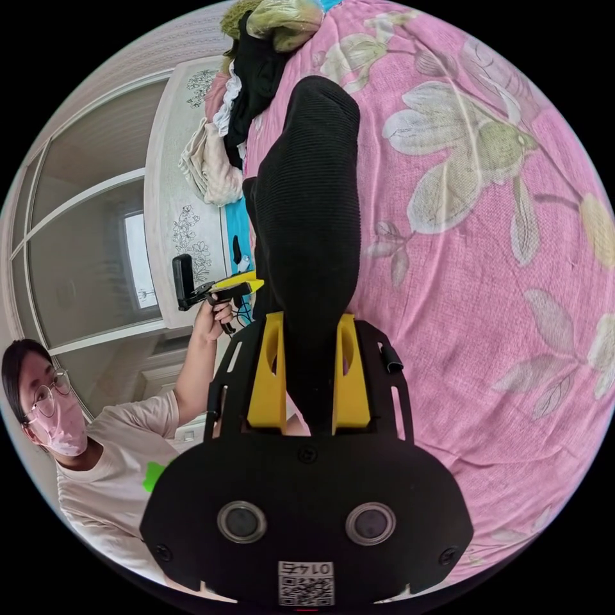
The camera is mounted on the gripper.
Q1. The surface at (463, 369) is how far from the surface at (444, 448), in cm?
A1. My estimate is 6.5 centimetres.

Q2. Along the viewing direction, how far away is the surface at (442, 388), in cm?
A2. It's 8.4 centimetres away.

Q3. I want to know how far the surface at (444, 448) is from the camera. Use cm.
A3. Around 8.0 centimetres.

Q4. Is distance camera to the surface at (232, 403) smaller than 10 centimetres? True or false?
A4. true

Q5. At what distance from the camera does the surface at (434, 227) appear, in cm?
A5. The depth is 7.2 centimetres.

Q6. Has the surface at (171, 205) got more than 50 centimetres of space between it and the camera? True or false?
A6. true

